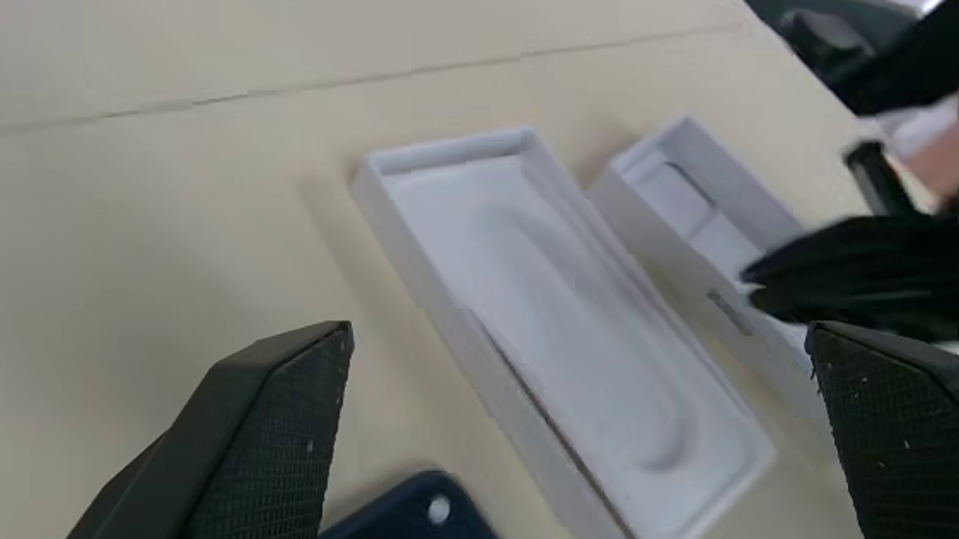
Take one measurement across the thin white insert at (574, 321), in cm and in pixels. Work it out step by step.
Physical size ≈ 17.9 cm
Endpoints: (449, 160), (721, 511)
Apparent size = √((721 - 449)² + (511 - 160)²) = 444 px
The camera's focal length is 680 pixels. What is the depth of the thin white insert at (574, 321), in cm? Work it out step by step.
Depth = focal length · physical size / apparent size = 680 · 17.9 / 444 = 27.4 cm
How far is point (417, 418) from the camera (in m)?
0.22
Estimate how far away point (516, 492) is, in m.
0.22
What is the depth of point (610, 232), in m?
0.31
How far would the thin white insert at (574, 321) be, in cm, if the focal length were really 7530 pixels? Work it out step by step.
Depth = focal length · physical size / apparent size = 7530 · 17.9 / 444 = 303.6 cm
